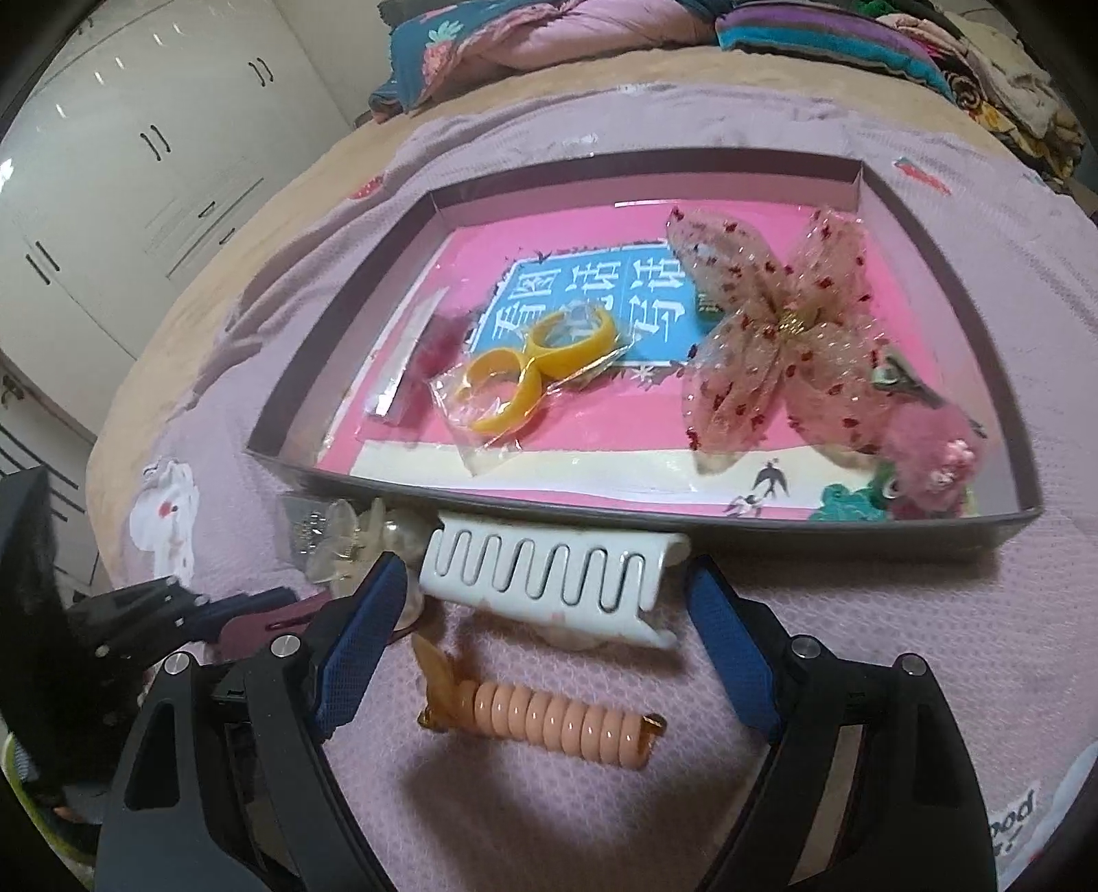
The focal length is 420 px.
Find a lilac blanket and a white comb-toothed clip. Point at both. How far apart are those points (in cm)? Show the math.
Lilac blanket: at (455, 791), depth: about 10.2 cm
White comb-toothed clip: at (592, 583), depth: about 9.4 cm
Offset in the image plane: about 9.0 cm
Depth offset = 10.2 - 9.4 = 0.8 cm
Distance = sqrt(offset in the image plane^2 + depth offset^2) = sqrt(9.0^2 + 0.8^2) = 9.0 cm
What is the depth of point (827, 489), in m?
0.116
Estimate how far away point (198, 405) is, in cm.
31.0
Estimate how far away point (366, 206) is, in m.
0.370
